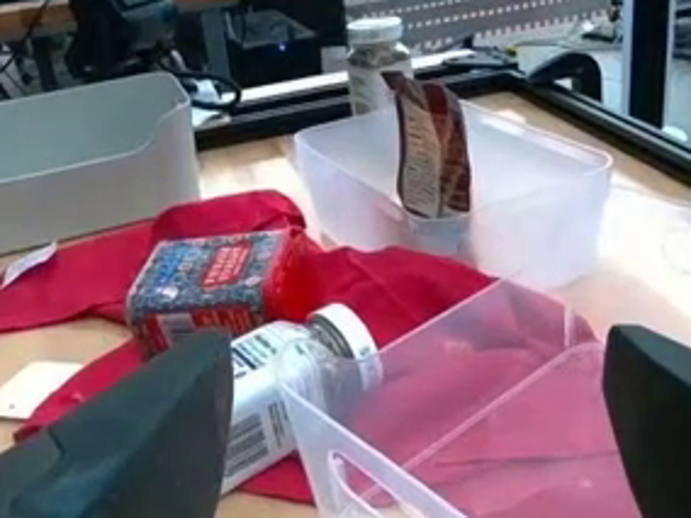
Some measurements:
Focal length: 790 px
Input: What's the depth of pixel [271, 198] in this frame? A rough figure will do. Say it as you would aloud.
Output: Fifty-one centimetres.
Input: Relative to the camera, is pixel [585, 263] farther off than pixel [256, 348]?
Output: Yep.
Input: Find the distance between pixel [585, 263] and pixel [271, 198]. A rough figure will do. Say it as you would aloud.
Output: Twenty centimetres.
Input: Find the distance between pixel [380, 327] and the camera. A rough figure will do. Say it as you would aloud.
Output: Thirty-nine centimetres.
